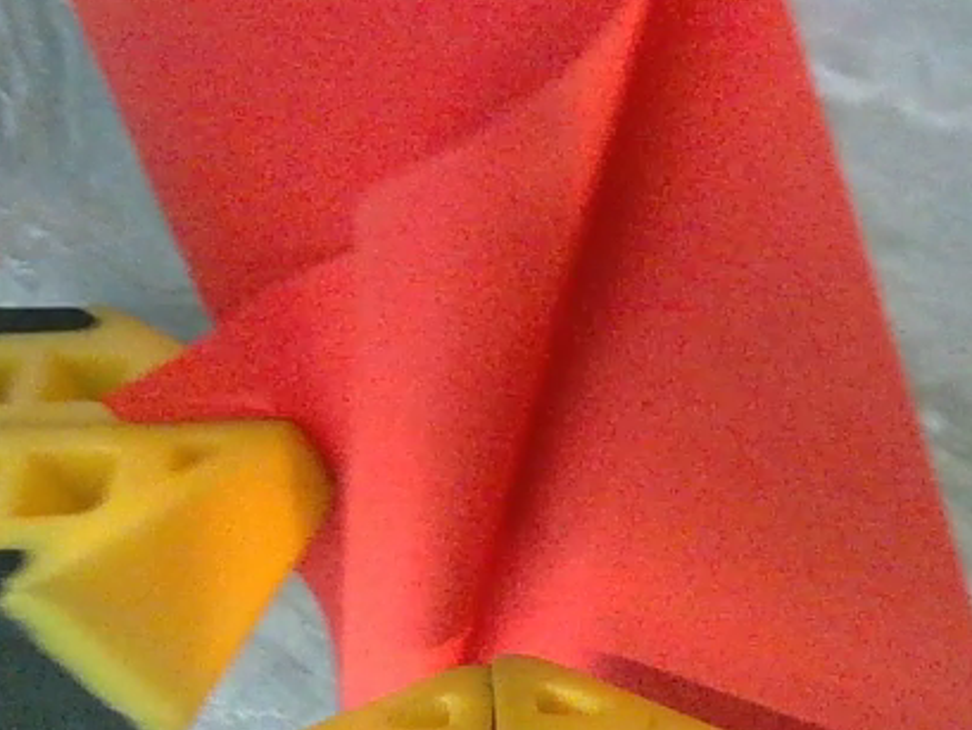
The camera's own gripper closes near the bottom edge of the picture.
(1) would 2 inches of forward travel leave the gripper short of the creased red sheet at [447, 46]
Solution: No
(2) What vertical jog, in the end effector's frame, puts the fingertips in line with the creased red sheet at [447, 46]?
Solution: 2.4 inches up
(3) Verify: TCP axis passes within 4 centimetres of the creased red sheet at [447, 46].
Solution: No
